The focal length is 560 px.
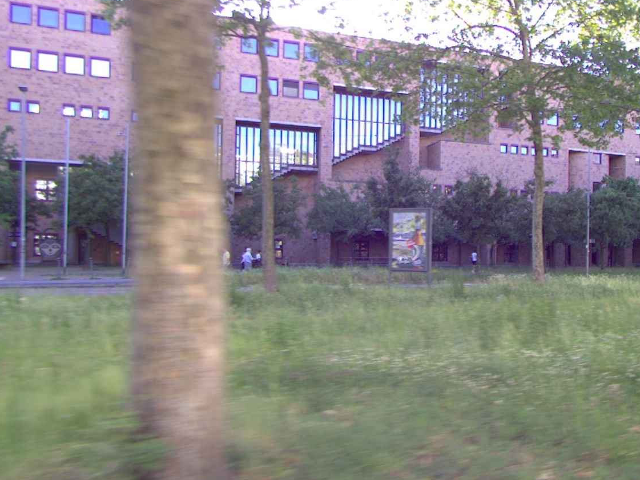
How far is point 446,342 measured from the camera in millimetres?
5961

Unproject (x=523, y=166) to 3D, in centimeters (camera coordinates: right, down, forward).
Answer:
(2078, -722, 5518)

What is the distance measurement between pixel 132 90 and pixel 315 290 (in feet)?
40.4

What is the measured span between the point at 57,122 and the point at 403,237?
3871 cm

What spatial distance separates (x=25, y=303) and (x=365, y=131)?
47.3 metres

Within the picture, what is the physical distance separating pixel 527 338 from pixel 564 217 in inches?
1208

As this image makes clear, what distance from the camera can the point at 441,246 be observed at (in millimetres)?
57354

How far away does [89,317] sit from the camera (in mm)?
10461

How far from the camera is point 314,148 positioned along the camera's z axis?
5259cm

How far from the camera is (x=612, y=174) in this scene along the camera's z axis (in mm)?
58873

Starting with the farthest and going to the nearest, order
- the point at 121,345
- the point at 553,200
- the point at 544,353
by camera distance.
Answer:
the point at 553,200
the point at 121,345
the point at 544,353

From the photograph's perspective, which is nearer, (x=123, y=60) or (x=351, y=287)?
(x=123, y=60)

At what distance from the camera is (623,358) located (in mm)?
5557

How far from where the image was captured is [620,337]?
20.0 feet

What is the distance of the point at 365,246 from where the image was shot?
55.9 metres

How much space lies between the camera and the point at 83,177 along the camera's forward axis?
4198 cm

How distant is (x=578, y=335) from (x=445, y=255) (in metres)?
51.8

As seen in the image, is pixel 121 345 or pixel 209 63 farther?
pixel 121 345

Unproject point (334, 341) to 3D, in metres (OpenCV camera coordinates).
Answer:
(0.23, 1.42, 8.18)

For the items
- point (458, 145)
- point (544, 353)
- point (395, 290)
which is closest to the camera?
point (544, 353)

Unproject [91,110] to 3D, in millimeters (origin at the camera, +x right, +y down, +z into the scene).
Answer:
(-17753, -9822, 48285)

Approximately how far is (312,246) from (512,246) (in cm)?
1906

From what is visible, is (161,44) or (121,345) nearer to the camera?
(161,44)
